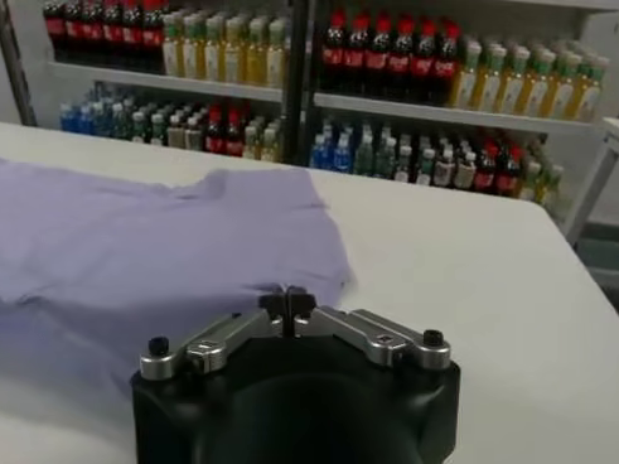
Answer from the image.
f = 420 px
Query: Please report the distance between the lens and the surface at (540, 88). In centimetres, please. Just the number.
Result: 131
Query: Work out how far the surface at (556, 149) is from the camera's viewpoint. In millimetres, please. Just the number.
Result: 1586
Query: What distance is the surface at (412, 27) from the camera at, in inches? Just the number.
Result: 52
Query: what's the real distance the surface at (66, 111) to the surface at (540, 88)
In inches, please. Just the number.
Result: 65
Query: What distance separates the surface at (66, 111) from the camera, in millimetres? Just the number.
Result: 1552
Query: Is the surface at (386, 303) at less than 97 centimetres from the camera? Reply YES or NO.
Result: YES
